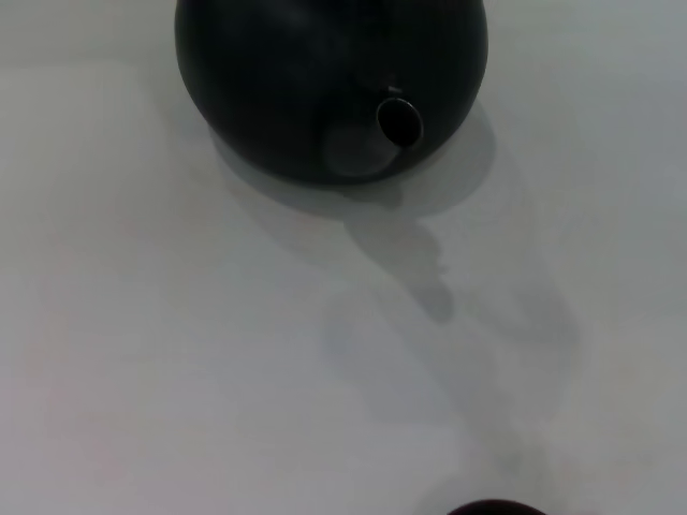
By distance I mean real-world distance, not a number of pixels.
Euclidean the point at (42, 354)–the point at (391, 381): 122 mm.
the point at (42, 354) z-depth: 227 mm.
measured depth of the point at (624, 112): 348 mm.
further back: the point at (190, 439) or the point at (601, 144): The point at (601, 144).
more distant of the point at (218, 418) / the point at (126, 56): The point at (126, 56).
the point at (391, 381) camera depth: 237 mm.
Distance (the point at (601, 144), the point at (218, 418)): 233 mm.
